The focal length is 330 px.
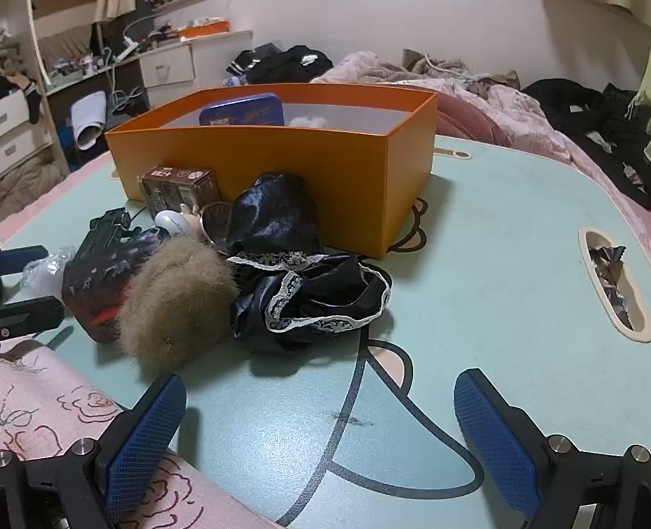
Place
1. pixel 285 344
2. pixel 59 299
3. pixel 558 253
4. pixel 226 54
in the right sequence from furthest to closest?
pixel 226 54, pixel 558 253, pixel 59 299, pixel 285 344

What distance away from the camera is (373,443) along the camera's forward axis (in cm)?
10.0

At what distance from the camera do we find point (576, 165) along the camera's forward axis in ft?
1.94

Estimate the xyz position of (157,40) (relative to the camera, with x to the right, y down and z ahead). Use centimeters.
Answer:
(-92.1, -126.2, 136.2)

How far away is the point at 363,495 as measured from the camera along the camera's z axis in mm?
86

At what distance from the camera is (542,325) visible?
0.431ft

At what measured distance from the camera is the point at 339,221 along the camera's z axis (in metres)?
0.17

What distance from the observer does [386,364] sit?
0.12m

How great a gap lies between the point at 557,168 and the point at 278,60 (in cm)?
128.0

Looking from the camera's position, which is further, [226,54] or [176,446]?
[226,54]

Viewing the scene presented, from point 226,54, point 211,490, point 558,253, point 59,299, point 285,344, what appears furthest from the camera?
point 226,54

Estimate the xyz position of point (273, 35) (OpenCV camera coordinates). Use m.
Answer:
(-0.237, -1.084, 1.290)

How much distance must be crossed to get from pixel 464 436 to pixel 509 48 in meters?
1.36

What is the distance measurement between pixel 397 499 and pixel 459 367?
58 mm

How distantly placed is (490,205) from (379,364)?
0.508 feet

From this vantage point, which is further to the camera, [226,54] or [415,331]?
[226,54]

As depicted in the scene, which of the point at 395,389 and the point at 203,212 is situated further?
the point at 203,212

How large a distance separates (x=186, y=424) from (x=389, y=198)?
0.13 metres

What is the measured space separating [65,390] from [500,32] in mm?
1435

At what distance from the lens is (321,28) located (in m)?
1.19

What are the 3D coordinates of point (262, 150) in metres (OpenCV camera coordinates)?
(-0.032, -0.058, 0.160)

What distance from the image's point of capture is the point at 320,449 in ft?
0.33

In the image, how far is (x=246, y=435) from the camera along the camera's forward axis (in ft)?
0.34
